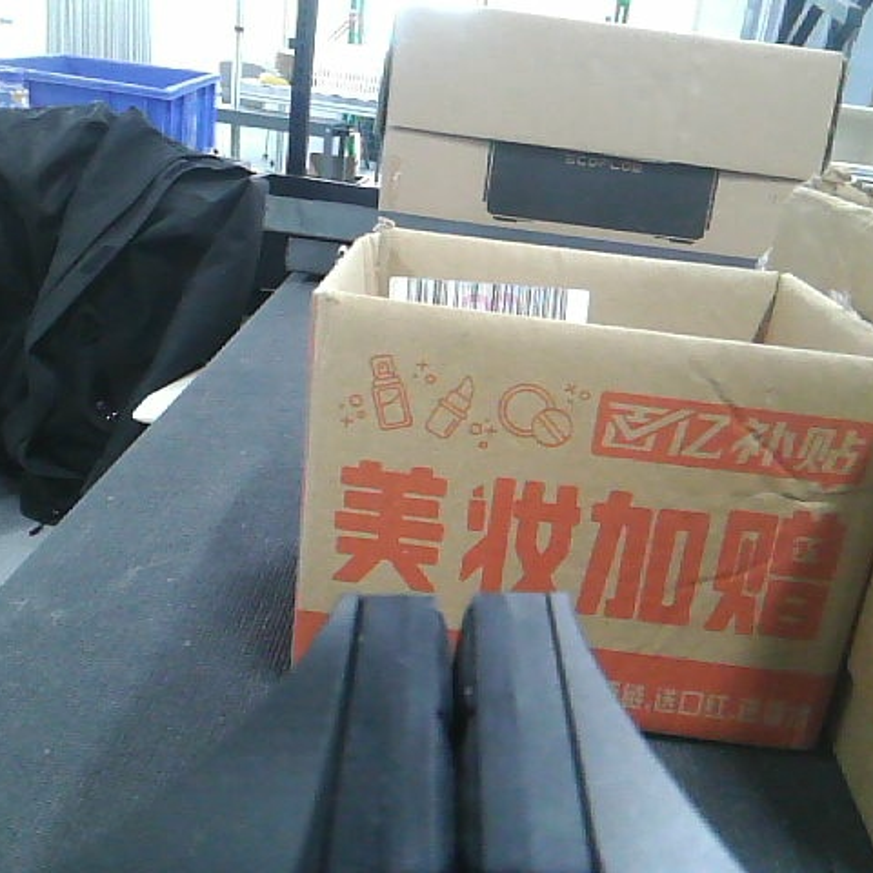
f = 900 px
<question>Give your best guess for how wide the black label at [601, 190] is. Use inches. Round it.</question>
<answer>Around 3 inches across.</answer>
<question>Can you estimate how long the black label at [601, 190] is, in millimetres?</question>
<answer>around 230 millimetres</answer>
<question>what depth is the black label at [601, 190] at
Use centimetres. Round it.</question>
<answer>It's roughly 93 centimetres from the lens.</answer>
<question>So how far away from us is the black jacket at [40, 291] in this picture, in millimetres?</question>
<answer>It's about 1061 millimetres away.</answer>
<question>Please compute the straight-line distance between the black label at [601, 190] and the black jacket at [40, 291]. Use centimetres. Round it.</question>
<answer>About 65 centimetres, straight-line.</answer>
